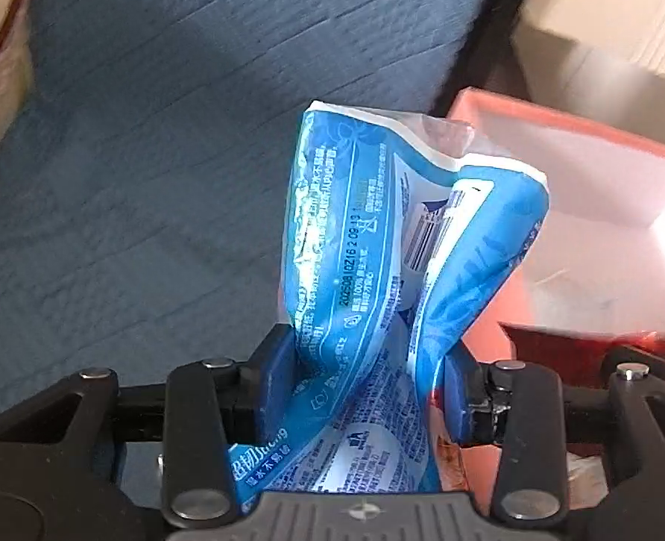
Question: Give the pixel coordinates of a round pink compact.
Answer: Round pink compact not found.

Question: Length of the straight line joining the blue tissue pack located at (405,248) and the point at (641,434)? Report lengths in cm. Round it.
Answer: 9

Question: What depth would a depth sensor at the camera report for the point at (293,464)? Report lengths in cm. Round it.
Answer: 13

